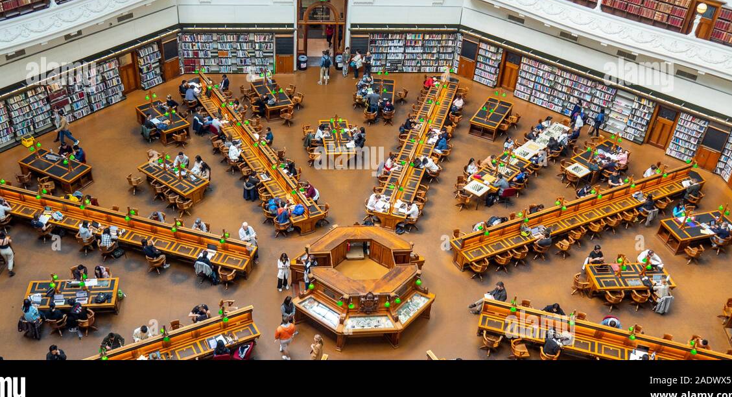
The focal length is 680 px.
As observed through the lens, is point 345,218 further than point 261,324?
Yes

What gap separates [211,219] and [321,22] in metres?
10.9

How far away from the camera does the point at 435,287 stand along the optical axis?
18997mm

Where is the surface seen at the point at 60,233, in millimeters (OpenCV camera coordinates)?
(-8858, 1007, 19595)

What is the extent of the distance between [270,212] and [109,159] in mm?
6687

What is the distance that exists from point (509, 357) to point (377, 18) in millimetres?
16016

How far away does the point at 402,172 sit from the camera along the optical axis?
22152 millimetres

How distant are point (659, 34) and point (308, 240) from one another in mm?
13509

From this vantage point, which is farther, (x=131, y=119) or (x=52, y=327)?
(x=131, y=119)

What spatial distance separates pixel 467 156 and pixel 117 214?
12169 mm

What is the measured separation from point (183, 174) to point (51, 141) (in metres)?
5.97

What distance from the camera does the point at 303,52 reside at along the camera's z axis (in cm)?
2905

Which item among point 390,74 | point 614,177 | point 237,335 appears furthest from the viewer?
point 390,74

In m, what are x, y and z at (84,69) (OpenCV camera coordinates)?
(-10.04, -4.62, 24.05)

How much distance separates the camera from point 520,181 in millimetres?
22615

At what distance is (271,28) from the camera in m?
27.5

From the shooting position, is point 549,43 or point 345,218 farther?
point 549,43

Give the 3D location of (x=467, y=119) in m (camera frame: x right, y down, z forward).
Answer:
(3.98, -3.11, 26.79)

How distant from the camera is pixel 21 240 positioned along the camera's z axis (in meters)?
19.5

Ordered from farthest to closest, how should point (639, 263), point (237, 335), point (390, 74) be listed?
1. point (390, 74)
2. point (639, 263)
3. point (237, 335)

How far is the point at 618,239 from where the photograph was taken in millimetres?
21286

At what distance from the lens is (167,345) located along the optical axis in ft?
51.8

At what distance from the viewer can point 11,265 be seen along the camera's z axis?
18.2 m
